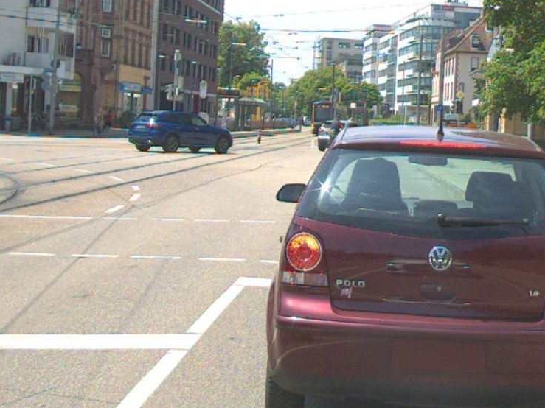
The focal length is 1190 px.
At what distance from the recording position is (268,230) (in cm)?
1599

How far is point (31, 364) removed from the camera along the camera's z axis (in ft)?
24.6

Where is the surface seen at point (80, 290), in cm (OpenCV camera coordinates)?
(-162, 70, 1054)

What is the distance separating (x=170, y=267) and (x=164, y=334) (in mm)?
3584

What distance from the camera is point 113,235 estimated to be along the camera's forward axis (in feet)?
50.0

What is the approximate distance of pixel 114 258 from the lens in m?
12.8

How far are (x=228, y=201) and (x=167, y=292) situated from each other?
37.6ft

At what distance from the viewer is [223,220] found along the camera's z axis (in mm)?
17480

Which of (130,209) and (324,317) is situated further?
(130,209)

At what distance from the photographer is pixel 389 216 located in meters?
5.69

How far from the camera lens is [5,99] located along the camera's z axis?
74.7 m

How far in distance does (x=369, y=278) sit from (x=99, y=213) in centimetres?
1335

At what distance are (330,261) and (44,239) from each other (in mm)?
9565

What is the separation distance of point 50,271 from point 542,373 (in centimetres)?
724

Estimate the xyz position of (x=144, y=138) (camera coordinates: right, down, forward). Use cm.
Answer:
(-504, -251, 4862)

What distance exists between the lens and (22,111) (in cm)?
7792

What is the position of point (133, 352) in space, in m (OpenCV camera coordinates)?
(-0.86, 0.89, 7.75)

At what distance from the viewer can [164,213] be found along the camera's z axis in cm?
1866

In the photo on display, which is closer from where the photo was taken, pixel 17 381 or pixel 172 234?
pixel 17 381

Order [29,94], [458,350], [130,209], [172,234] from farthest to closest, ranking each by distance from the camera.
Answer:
[29,94] > [130,209] > [172,234] > [458,350]

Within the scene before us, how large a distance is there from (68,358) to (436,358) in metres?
3.04

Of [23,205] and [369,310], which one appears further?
[23,205]

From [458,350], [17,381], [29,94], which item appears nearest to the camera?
[458,350]
